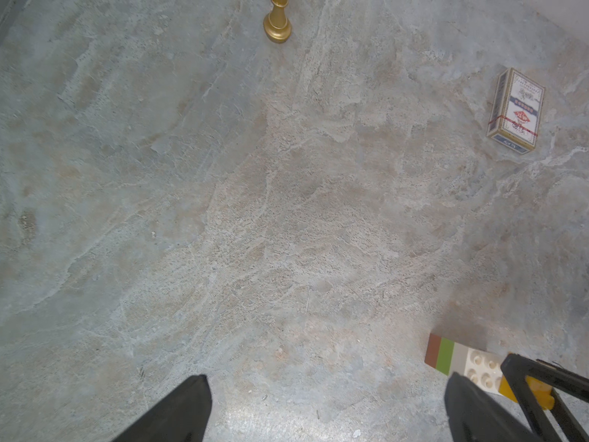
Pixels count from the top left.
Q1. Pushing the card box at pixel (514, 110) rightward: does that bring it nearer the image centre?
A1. no

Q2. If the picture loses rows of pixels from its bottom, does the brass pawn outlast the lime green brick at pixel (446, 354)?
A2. yes

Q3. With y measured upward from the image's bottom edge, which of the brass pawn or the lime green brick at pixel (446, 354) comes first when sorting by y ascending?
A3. the lime green brick

